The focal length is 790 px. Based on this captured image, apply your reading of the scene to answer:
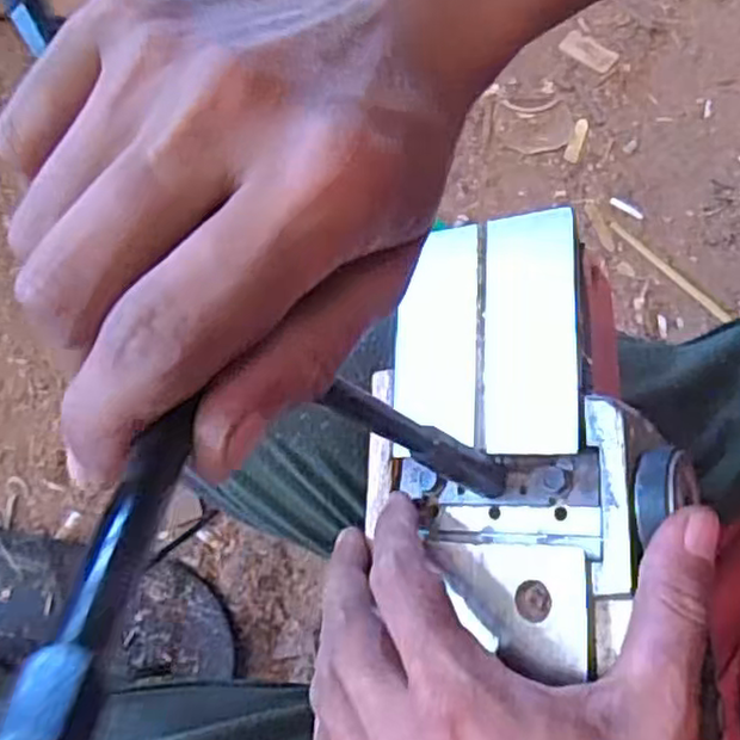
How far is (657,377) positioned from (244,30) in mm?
297

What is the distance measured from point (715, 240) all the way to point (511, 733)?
737 mm

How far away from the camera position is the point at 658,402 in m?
0.38

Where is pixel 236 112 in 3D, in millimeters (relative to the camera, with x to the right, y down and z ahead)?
(-24, -47, 141)

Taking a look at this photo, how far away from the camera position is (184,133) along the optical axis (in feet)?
0.46

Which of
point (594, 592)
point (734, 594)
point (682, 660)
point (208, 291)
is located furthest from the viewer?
point (734, 594)

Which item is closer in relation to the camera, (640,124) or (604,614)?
(604,614)

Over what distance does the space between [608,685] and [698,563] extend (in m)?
0.04

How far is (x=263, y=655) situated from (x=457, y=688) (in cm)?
48.3

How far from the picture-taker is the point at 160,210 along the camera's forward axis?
5.51 inches

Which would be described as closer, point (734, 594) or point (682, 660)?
point (682, 660)

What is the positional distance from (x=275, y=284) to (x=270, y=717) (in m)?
0.26

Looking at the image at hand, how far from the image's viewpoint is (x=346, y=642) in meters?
0.27

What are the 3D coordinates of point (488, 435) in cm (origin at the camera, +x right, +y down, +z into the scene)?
(4.4, 2.3, 28.9)

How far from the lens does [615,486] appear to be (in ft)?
0.85

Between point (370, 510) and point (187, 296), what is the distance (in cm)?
19.9

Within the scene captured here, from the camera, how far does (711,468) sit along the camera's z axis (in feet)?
1.22

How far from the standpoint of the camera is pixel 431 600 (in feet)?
0.82

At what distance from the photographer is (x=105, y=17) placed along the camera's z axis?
15.7 cm

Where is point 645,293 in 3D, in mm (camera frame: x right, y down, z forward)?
(287, -81, 802)

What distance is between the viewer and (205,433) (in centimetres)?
14.9

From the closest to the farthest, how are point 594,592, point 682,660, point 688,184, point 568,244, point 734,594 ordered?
point 682,660 → point 594,592 → point 568,244 → point 734,594 → point 688,184

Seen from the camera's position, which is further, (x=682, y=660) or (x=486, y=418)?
(x=486, y=418)
